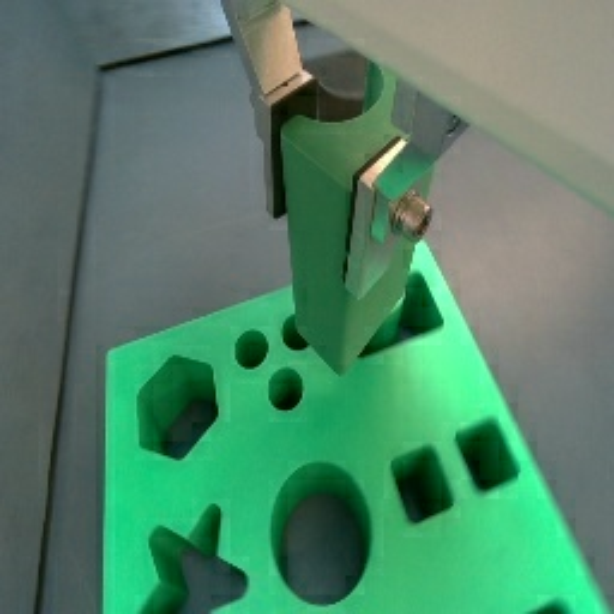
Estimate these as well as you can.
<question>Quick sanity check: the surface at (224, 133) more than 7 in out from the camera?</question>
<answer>Yes</answer>
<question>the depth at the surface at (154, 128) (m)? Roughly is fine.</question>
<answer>I'd estimate 0.43 m.</answer>
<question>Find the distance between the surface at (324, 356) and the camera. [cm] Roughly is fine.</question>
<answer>Close to 20 cm.</answer>
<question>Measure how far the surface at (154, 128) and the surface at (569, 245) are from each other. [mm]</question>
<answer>435 mm</answer>
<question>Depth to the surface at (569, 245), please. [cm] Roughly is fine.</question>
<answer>It's about 33 cm away.</answer>
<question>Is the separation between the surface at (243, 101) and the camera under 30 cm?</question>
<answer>No</answer>
